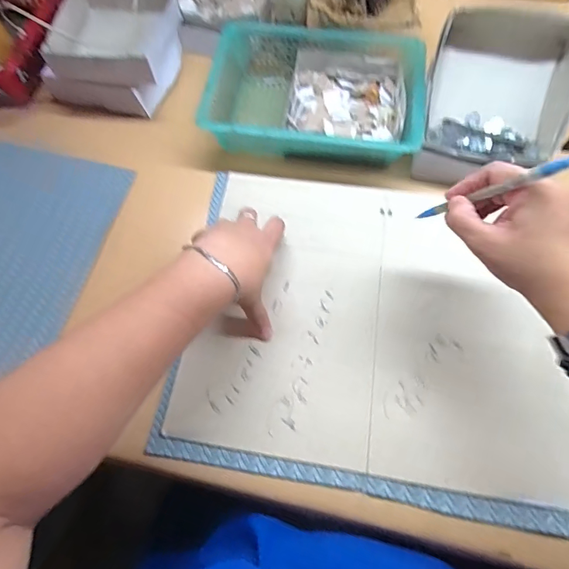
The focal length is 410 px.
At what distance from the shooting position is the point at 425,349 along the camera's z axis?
406mm

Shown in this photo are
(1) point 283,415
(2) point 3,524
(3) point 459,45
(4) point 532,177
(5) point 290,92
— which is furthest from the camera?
(5) point 290,92

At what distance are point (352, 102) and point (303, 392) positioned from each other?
360 mm

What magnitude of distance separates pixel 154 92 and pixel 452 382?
481 mm

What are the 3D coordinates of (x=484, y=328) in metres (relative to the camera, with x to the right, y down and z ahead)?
(0.194, 0.043, 0.409)

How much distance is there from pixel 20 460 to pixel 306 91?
479 millimetres

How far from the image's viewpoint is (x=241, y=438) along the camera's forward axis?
1.229ft

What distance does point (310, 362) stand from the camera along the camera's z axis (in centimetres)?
40.4

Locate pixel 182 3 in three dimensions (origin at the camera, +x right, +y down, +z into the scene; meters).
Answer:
(-0.137, -0.379, 0.544)

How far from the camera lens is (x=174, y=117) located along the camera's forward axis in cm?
54.0

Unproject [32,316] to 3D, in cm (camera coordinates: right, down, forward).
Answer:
(-26.3, 3.3, 42.6)

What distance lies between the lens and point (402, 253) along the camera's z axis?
44.2 cm

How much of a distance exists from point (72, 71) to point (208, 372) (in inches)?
15.40

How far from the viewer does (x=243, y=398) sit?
0.389 m

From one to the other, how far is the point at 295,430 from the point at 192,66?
1.601ft

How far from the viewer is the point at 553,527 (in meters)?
0.349

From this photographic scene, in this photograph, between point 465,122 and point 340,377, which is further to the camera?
point 465,122

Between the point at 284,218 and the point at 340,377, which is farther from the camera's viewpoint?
the point at 284,218

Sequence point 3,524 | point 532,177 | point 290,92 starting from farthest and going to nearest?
point 290,92 → point 532,177 → point 3,524

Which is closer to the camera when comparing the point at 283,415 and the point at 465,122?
the point at 283,415

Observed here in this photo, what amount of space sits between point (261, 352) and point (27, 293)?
25.6cm

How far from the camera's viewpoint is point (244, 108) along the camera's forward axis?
0.526 meters

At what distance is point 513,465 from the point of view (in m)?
0.370
